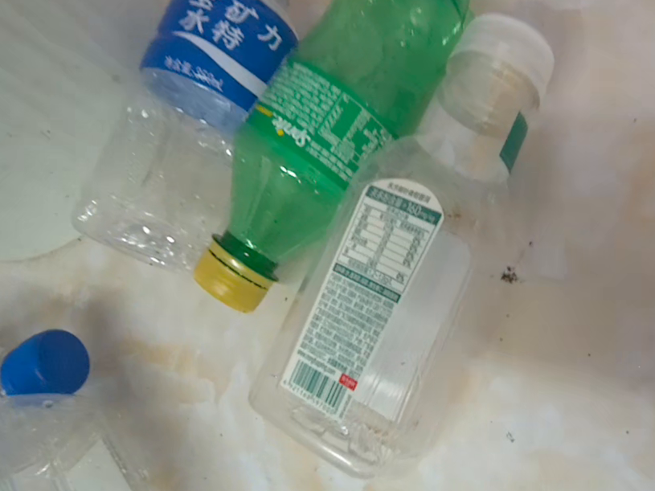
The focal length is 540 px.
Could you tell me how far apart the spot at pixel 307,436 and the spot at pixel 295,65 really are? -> 5.1 inches
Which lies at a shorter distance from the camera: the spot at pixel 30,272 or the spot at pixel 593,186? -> the spot at pixel 593,186
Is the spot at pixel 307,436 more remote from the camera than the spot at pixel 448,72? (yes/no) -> no
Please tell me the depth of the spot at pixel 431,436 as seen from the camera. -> 8.4 inches
